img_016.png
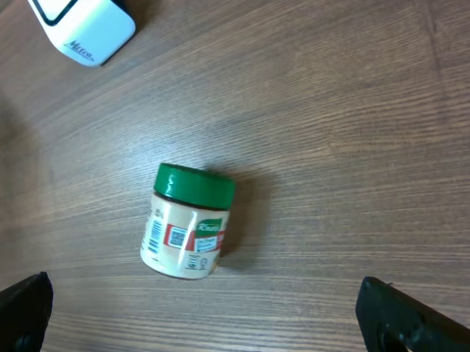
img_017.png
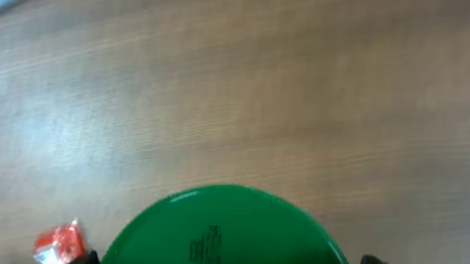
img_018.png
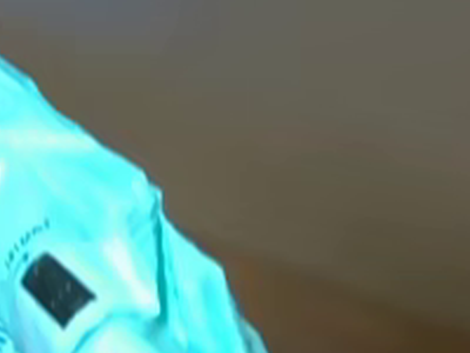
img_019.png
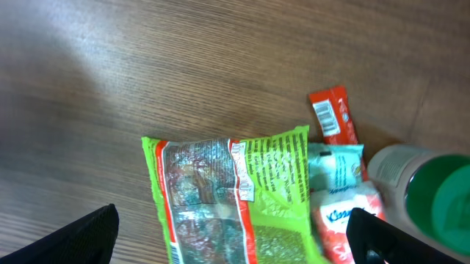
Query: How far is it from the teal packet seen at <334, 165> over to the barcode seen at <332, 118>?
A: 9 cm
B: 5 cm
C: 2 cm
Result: B: 5 cm
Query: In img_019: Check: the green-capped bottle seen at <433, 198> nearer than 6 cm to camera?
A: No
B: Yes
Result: A: No
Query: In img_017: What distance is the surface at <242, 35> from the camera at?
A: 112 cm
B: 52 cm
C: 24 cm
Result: C: 24 cm
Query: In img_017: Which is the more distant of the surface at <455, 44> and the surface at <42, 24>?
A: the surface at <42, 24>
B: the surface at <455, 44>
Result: A: the surface at <42, 24>
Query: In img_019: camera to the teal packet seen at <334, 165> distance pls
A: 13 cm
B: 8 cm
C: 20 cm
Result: C: 20 cm
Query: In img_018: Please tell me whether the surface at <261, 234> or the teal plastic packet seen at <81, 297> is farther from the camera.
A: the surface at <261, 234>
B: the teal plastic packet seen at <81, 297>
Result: A: the surface at <261, 234>
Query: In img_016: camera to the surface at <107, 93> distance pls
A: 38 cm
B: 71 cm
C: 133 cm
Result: A: 38 cm
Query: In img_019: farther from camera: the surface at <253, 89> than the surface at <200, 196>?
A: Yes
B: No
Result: A: Yes
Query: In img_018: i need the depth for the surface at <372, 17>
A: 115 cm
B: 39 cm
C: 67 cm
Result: B: 39 cm
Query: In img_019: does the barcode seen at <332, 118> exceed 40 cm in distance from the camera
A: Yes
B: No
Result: B: No
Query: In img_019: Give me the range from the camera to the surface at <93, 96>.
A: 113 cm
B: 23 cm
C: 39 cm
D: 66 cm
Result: B: 23 cm
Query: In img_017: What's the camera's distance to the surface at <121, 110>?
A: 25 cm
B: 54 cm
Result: A: 25 cm
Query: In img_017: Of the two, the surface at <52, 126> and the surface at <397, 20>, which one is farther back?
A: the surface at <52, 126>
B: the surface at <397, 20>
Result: A: the surface at <52, 126>
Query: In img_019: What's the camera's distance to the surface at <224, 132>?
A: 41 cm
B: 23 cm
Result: B: 23 cm
